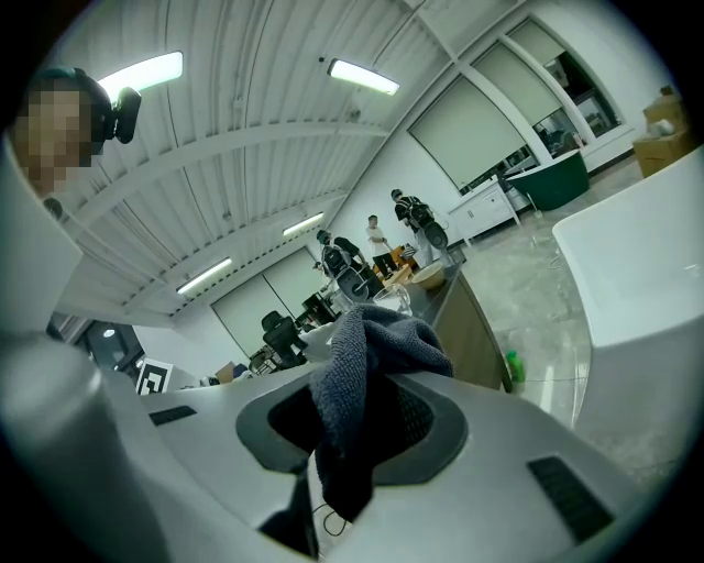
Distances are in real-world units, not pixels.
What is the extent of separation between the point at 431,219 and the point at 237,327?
188.69 inches

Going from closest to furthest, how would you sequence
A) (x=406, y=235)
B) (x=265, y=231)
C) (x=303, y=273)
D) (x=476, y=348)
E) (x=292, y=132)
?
(x=476, y=348) → (x=292, y=132) → (x=265, y=231) → (x=406, y=235) → (x=303, y=273)

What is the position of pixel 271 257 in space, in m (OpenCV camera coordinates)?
(-2.295, -0.620, 4.389)

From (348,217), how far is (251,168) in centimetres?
340.8

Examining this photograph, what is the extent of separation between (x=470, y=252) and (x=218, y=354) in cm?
596.7

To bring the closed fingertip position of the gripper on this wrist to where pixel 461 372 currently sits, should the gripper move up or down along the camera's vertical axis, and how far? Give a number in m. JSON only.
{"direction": "down", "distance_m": 0.202}

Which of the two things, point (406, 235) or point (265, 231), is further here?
point (406, 235)

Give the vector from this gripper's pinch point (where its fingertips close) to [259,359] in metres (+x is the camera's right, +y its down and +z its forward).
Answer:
(-2.360, 1.955, 3.544)

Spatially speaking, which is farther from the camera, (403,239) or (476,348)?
(403,239)

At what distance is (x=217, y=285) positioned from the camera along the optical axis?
142.45 inches

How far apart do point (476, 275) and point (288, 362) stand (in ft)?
8.935

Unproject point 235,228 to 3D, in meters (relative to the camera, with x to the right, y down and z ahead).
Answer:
(-2.174, -0.965, 2.655)

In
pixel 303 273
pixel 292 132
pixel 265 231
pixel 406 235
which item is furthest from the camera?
pixel 303 273

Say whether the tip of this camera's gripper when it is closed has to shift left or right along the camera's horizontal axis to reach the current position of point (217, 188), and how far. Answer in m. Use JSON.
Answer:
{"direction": "left", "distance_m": 1.775}

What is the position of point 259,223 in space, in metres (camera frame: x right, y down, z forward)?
(-1.867, -1.121, 2.972)

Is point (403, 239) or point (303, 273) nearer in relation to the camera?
point (403, 239)

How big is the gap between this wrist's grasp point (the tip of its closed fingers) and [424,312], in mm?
380

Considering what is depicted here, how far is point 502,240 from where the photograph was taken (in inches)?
77.05

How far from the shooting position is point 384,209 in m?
4.031

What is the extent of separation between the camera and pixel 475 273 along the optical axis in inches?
72.78

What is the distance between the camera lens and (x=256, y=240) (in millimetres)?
3543

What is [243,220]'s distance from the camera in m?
2.637

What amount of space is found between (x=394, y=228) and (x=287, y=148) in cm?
303.8

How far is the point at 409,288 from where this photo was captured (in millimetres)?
680

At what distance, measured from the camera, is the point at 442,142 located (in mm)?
2400

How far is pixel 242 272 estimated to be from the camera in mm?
3958

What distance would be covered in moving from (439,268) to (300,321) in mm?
4452
